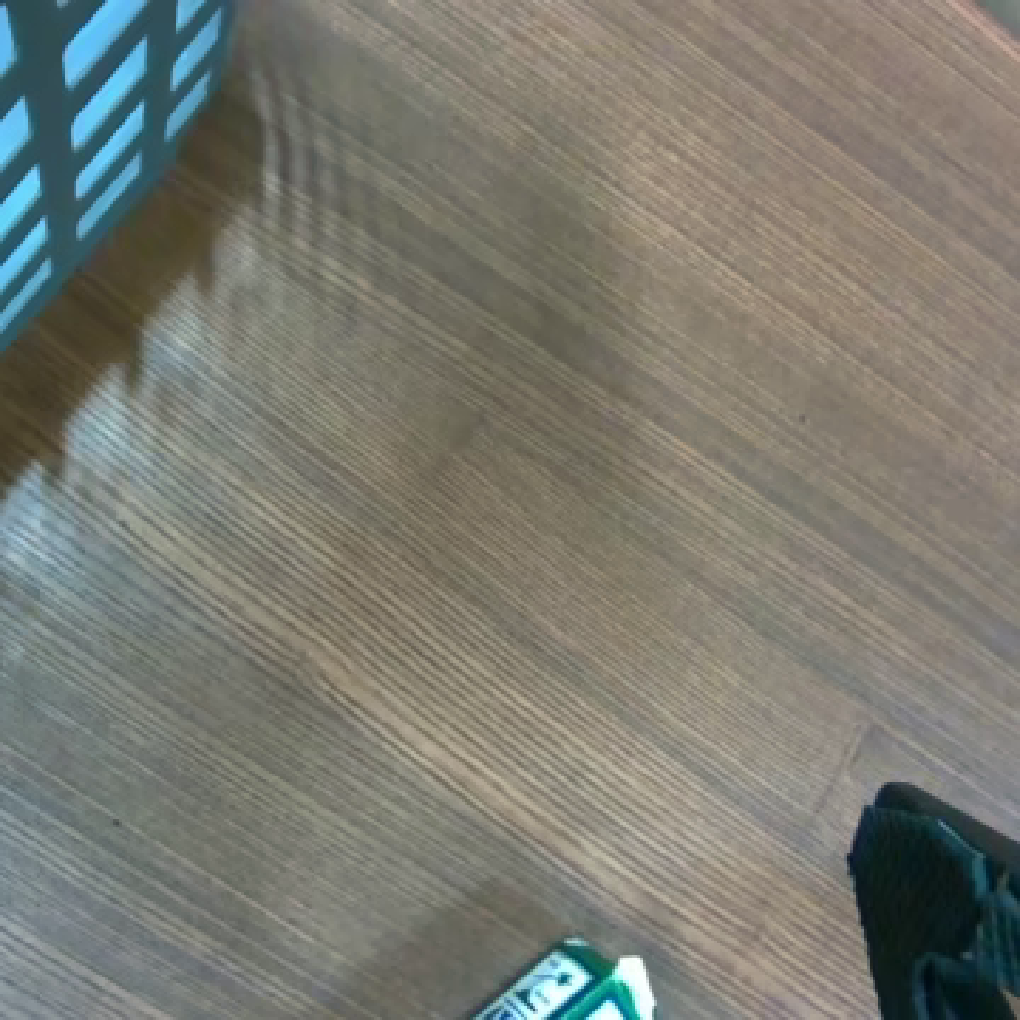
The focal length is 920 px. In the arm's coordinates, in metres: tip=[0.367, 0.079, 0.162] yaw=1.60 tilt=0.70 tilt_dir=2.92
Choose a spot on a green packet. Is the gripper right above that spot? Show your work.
Green packet: pixel (576, 978)
Spot straight below the gripper: (276, 760)
Error right in the image ≈ 0.079 m
Error up in the image ≈ -0.056 m
Image right, in the arm's axes = (cos(yaw), sin(yaw)) = (cos(1.60), sin(1.60)) = (-0.029, 1.000)
Image up, in the arm's axes = (-sin(yaw), cos(yaw)) = (-1.000, -0.029)
Move = error right × image right + error up × image up = 0.079 × (-0.029, 1.000) + (-0.056) × (-1.000, -0.029) = (0.054, 0.081) m
New position = tip + move = (0.367, 0.079) + (0.054, 0.081) = (0.421, 0.160) m
Distance to move = √(0.054² + 0.081²) = 0.097 m
Lined up (within 0.02 m)? 0.097 ≥ 0.02, so no
